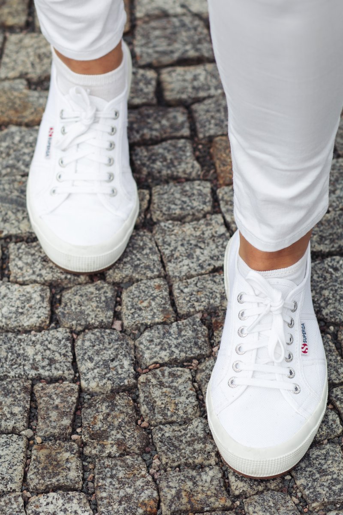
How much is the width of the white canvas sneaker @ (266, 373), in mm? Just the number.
96
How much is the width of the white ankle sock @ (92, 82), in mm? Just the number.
69
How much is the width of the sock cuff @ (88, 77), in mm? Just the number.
66
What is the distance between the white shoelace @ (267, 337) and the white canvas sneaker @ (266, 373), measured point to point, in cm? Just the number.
3.1
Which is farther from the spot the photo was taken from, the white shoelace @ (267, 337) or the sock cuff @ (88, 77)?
sock cuff
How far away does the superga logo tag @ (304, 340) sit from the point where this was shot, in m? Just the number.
0.756
